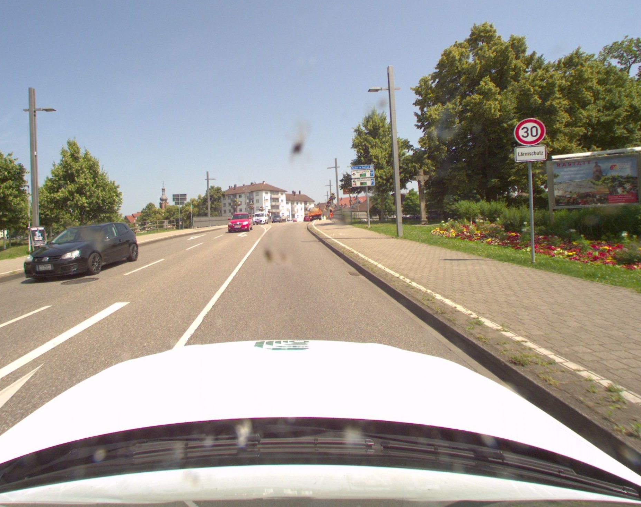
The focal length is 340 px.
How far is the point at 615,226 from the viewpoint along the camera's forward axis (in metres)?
12.3

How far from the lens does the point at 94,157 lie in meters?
20.9

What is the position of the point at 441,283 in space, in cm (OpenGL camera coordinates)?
(218, -51, -672)

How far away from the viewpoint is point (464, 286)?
21.0 ft

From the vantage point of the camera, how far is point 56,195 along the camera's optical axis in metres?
19.3

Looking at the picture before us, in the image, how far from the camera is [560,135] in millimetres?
24046

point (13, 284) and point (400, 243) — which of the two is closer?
point (13, 284)

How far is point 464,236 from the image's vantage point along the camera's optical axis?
46.6 ft

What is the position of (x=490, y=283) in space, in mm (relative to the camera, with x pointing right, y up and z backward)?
(2934, -488, -6513)

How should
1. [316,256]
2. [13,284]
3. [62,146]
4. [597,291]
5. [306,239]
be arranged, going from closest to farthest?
1. [597,291]
2. [13,284]
3. [316,256]
4. [306,239]
5. [62,146]

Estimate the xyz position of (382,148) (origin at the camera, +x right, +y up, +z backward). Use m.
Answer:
(4.76, 8.37, -27.03)

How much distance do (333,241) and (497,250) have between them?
6.66m

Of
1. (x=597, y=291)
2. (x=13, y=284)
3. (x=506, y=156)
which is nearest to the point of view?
(x=597, y=291)

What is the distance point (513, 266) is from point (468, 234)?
7.24 m

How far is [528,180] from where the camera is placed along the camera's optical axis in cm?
2430

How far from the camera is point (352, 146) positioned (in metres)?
26.6

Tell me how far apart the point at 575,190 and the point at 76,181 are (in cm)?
2610

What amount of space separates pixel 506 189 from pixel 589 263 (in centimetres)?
2387

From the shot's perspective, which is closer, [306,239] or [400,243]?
[400,243]

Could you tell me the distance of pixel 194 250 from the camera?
47.0 feet

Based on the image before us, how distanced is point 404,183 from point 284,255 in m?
17.5

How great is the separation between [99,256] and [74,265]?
2.59ft

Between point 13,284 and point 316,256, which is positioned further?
point 316,256
